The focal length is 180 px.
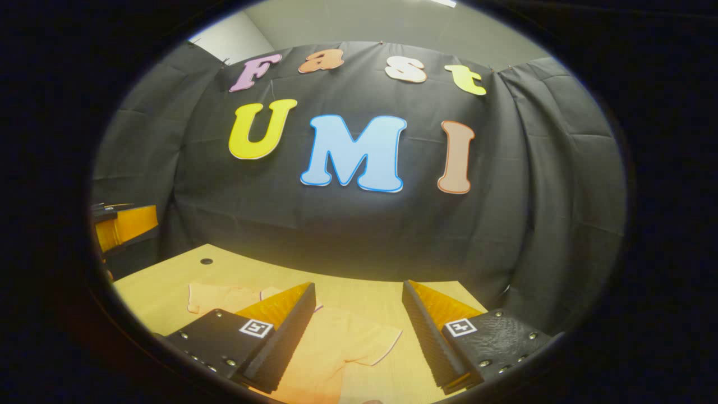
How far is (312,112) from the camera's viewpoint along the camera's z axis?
60.4 centimetres

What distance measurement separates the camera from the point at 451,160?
0.574 m

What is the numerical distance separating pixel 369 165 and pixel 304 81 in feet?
1.888

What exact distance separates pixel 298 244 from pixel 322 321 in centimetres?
33.2

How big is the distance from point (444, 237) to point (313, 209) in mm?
490

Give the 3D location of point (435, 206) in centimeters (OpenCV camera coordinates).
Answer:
(26.5, -0.2, 59.7)

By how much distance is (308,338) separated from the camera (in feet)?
0.927

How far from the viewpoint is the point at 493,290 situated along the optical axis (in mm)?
596

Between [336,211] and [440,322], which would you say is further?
[336,211]

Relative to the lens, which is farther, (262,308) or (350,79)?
(350,79)

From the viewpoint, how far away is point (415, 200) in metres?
0.596

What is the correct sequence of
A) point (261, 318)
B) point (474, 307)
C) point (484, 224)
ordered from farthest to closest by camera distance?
point (484, 224)
point (474, 307)
point (261, 318)

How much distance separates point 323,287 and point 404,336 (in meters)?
0.309

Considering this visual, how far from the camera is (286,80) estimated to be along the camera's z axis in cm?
60.4

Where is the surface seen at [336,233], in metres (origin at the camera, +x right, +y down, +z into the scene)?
(-0.080, 0.105, 0.605)

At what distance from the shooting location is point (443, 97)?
57.1cm

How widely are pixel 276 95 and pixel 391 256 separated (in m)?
0.928

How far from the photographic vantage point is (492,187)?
576 millimetres

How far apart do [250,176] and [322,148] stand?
1.017 feet

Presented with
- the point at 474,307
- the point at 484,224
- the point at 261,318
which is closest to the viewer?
the point at 261,318

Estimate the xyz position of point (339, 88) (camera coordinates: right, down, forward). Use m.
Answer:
(-0.089, -0.563, 0.600)

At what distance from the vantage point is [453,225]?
60.2 cm
